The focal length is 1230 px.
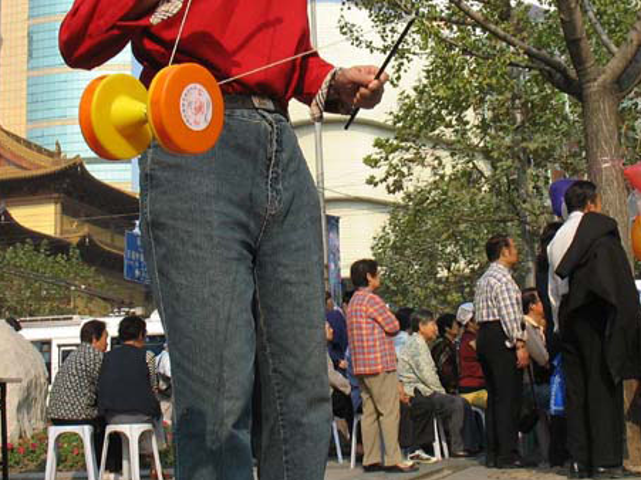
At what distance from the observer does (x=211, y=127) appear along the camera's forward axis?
8.62 feet

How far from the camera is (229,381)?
2833mm

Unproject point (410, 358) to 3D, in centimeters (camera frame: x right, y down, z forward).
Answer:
(95, 126, 1306)

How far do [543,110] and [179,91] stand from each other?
26645 mm

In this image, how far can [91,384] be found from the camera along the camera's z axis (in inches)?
450

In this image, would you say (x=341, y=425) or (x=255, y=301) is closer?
(x=255, y=301)

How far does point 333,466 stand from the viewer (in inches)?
494

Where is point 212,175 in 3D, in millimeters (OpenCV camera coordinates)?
(-253, -152, 2874)

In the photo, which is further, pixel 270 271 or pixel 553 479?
pixel 553 479

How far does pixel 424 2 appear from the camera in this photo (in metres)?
12.9

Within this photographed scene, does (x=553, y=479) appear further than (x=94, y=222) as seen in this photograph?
No

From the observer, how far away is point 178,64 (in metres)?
2.69

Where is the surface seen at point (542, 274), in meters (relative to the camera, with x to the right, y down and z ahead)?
(1.68, 0.26, 9.31)

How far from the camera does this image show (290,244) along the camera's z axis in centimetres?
299

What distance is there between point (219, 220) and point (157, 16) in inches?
19.3

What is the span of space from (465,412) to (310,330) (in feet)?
33.5

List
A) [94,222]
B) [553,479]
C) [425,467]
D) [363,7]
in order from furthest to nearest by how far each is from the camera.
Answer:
1. [94,222]
2. [363,7]
3. [425,467]
4. [553,479]

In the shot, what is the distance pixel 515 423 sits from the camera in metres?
10.3

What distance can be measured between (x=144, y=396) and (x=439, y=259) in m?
36.7

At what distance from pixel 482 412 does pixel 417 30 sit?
4322 millimetres

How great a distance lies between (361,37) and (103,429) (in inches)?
386

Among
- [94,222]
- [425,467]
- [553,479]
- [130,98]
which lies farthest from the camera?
[94,222]

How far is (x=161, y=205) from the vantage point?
9.50 ft
